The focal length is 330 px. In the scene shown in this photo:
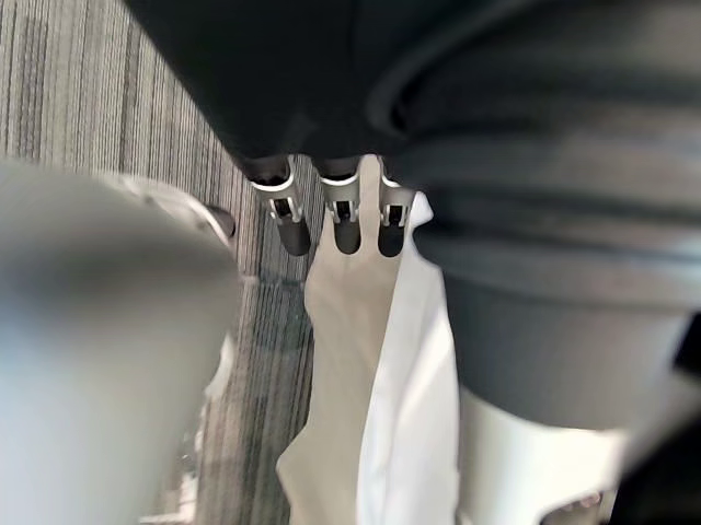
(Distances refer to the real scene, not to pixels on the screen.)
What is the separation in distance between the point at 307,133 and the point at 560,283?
0.06 meters

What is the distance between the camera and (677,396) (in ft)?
0.29

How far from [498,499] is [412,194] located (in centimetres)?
10.9

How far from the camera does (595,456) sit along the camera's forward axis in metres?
0.07

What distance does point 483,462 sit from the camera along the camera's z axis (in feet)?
0.28

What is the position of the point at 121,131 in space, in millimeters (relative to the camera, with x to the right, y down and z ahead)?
(-398, -235, 554)

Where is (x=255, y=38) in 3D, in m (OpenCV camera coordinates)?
(-0.018, -0.040, 0.056)

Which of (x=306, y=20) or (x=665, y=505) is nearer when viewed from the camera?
(x=306, y=20)

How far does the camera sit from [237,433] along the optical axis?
702 millimetres

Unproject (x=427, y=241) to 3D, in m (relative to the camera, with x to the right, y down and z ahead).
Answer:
(0.014, -0.007, 0.070)

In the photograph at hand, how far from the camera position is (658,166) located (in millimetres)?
47

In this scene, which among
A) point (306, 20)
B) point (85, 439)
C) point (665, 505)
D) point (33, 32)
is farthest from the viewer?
point (33, 32)

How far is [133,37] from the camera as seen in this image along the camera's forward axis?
1.773 feet

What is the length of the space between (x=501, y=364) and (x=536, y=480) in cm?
3.5

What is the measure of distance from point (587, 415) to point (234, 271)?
15.9 cm

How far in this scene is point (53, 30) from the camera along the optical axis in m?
0.50

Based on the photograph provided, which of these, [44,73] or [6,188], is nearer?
[6,188]

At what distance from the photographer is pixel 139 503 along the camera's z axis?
0.377ft

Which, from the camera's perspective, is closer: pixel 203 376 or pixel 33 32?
pixel 203 376

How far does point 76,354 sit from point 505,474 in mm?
119

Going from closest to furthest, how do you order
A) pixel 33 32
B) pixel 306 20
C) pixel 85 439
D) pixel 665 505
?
1. pixel 306 20
2. pixel 85 439
3. pixel 665 505
4. pixel 33 32

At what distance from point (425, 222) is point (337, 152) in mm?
29

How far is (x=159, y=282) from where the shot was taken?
12.1cm
